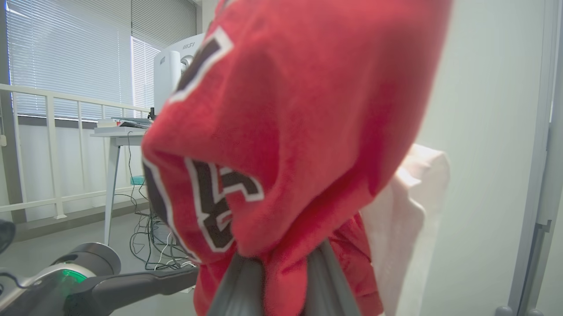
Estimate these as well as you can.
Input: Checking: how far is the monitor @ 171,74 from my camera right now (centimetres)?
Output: 122.4 centimetres
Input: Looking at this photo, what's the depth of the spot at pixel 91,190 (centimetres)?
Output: 205.4 centimetres
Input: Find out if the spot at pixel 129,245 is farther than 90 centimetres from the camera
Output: yes
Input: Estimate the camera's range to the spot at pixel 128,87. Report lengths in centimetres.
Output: 217.8 centimetres
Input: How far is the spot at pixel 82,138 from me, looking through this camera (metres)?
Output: 1.954 metres
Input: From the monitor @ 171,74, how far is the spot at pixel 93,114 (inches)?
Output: 54.9 inches
